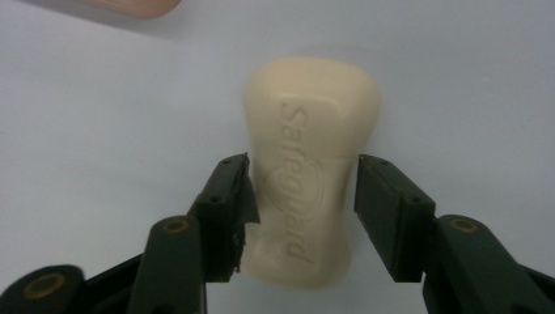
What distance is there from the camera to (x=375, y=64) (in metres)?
0.127

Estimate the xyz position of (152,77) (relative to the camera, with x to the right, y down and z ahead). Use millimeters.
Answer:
(-61, -39, 139)

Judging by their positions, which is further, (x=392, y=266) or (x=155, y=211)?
(x=155, y=211)

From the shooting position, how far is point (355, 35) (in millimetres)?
125

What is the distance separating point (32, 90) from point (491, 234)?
0.205 metres

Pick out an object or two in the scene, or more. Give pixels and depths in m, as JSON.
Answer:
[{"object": "soap bar", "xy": [310, 164], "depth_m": 0.096}]

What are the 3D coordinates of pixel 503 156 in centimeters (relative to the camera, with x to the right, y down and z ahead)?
(10.4, -0.1, 12.8)

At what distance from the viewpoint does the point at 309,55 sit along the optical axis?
129 millimetres

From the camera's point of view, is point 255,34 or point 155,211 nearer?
point 255,34

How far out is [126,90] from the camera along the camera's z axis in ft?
0.467

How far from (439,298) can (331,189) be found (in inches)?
1.70

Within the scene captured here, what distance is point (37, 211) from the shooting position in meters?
0.165

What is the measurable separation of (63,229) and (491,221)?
0.231 metres

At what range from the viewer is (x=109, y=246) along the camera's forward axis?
0.538ft

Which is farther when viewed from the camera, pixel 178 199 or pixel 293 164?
pixel 178 199

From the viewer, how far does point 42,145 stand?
6.11 inches

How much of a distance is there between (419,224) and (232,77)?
4.01 inches

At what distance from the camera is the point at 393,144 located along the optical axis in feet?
0.436
